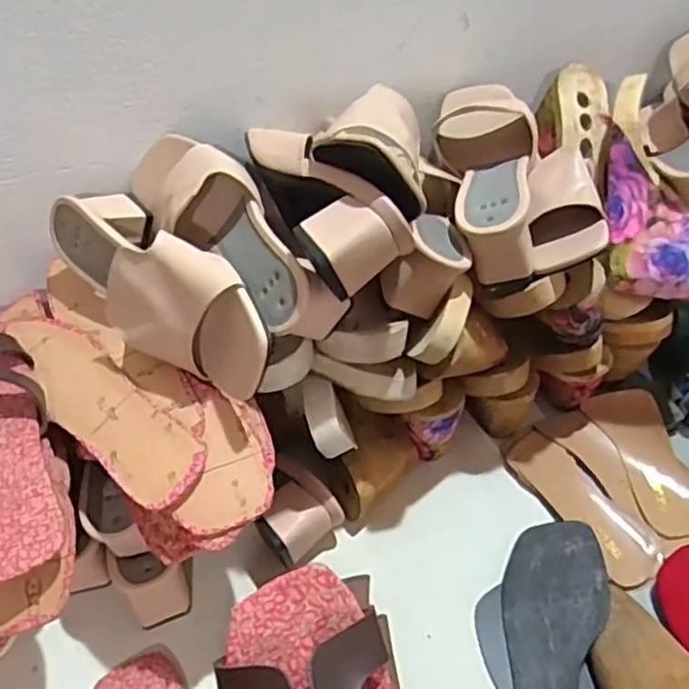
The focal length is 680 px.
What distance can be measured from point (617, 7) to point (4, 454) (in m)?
0.709

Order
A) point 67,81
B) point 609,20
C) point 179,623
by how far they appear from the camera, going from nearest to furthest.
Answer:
1. point 67,81
2. point 179,623
3. point 609,20

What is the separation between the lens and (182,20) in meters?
0.547

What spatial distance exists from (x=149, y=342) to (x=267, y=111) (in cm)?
25.6

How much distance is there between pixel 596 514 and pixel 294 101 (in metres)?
0.475

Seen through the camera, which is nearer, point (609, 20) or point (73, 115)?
point (73, 115)

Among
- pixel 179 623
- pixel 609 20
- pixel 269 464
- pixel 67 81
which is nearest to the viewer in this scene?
pixel 269 464

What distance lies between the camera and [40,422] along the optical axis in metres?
0.501

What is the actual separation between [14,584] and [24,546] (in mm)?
39

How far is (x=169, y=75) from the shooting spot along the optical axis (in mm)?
574

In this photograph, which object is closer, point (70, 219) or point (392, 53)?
point (70, 219)

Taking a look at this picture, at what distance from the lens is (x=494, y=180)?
0.562 meters

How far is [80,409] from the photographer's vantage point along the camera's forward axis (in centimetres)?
51.0

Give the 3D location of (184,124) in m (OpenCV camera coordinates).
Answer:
(-0.142, -0.195, 0.606)

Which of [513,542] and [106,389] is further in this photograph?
[513,542]

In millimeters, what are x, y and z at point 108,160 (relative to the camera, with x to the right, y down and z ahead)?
(-206, -160, 595)

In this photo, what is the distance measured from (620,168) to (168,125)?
16.36 inches

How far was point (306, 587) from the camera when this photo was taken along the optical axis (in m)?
0.362

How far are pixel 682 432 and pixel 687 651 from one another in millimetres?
253

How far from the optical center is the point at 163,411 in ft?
1.625

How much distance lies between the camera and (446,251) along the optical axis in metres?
0.531

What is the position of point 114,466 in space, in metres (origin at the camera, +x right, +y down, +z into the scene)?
(-0.161, 0.086, 0.478)

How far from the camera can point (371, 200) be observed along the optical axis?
455mm
